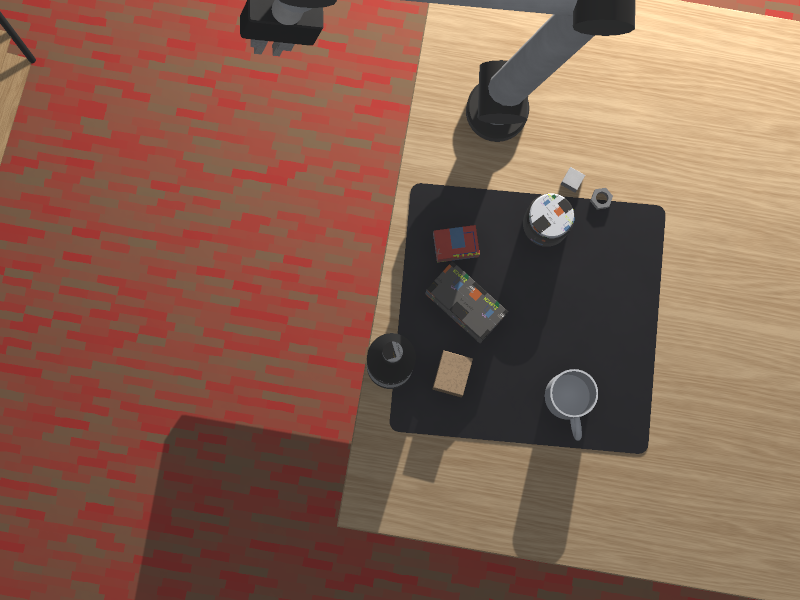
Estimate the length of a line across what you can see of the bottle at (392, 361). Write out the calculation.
True size ≈ 7.4 cm
Edge pixels: (367, 361), (415, 361)
Size in the image = 415 - 367 = 48 px
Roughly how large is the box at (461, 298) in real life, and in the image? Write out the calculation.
True size ≈ 12.2 cm
Edge pixels: (438, 277), (494, 327)
Size in the image = √((494 - 438)² + (327 - 277)²) = 75 px
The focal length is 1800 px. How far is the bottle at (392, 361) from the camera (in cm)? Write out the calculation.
Depth = focal length · true size / size in the image = 1800 · 7.4 / 48 = 277.5 cm
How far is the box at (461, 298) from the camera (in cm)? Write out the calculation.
Depth = focal length · true size / size in the image = 1800 · 12.2 / 75 = 292.8 cm
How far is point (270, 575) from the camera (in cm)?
361.6
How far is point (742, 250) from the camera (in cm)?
301.1
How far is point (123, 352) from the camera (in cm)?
365.9
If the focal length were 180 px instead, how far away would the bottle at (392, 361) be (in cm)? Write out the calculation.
Depth = focal length · true size / size in the image = 180 · 7.4 / 48 = 27.8 cm
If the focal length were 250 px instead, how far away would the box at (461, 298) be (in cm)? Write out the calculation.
Depth = focal length · true size / size in the image = 250 · 12.2 / 75 = 40.7 cm
